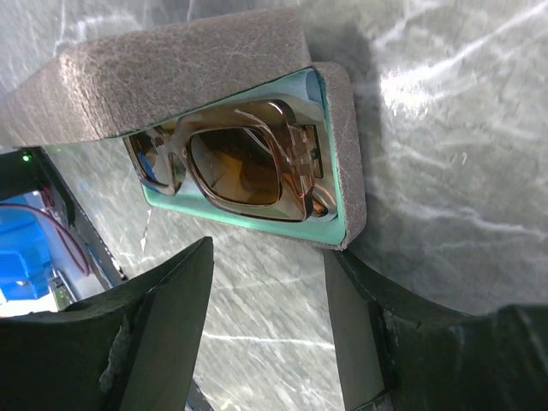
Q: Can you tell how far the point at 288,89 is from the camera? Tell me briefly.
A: 101 mm, roughly.
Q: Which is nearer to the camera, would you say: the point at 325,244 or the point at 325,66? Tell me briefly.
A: The point at 325,66, I think.
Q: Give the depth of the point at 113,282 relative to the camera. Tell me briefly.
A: Somewhere near 450 mm.
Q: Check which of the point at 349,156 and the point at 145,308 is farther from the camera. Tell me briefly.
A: the point at 349,156
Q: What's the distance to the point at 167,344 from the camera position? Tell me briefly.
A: I'd estimate 89 mm.
